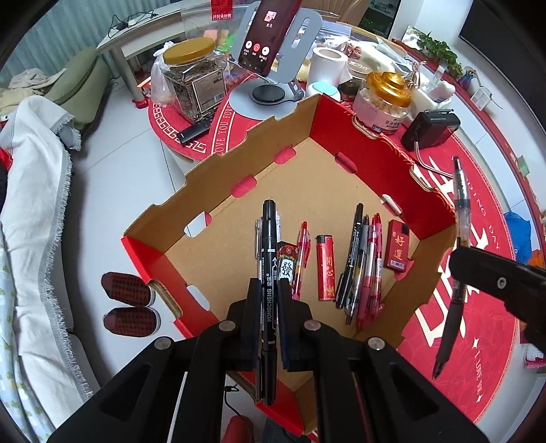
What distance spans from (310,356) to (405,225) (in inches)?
10.35

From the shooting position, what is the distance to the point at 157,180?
795 millimetres

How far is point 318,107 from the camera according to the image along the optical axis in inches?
9.63

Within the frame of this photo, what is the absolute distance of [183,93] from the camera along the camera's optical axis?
0.340 meters

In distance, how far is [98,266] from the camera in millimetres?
661

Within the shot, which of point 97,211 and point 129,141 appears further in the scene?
point 129,141

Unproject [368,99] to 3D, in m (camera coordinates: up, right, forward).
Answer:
(0.228, 0.172, 0.276)

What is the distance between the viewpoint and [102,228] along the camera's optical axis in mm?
713

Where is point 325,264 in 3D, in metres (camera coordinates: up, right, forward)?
(-0.037, 0.066, 0.236)

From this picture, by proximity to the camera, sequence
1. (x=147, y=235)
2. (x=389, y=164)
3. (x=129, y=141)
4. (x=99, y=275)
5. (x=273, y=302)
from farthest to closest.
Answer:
1. (x=129, y=141)
2. (x=99, y=275)
3. (x=389, y=164)
4. (x=147, y=235)
5. (x=273, y=302)

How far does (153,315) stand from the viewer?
59.6 cm

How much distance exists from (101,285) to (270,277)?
87.9cm

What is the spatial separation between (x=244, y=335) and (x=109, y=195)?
1026mm

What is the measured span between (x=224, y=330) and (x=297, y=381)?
0.638 ft

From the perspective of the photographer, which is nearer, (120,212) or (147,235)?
(147,235)

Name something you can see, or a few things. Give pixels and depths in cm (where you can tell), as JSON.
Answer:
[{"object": "black marker", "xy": [269, 273], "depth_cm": 12.1}, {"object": "red table mat", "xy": [485, 191]}, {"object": "red pen", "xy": [302, 252], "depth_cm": 24.2}, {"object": "cardboard tray", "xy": [218, 191], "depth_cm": 24.6}, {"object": "red lighter", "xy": [326, 269], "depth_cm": 23.4}]

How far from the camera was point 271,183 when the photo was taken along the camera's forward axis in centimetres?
28.0

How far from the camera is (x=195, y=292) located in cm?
23.5
